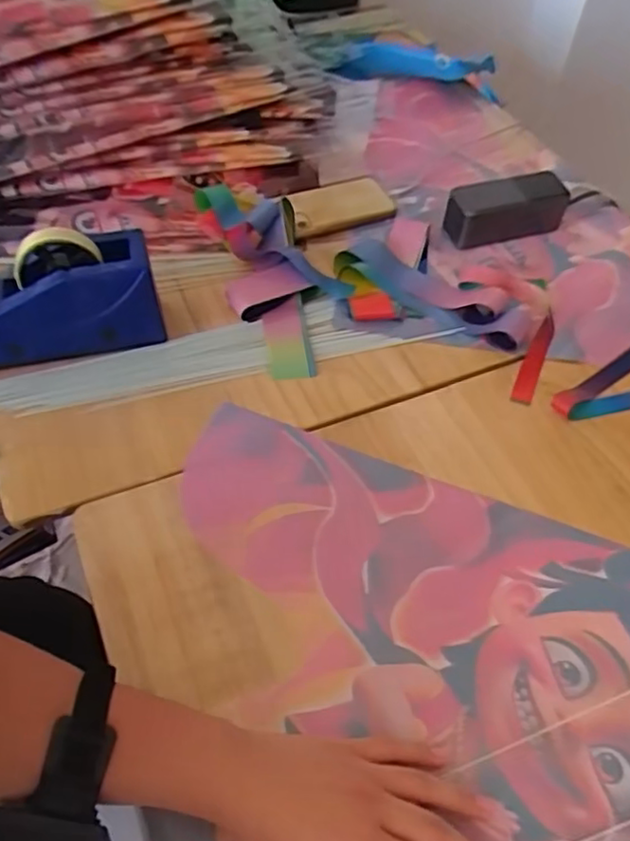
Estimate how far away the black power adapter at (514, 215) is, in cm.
77.7
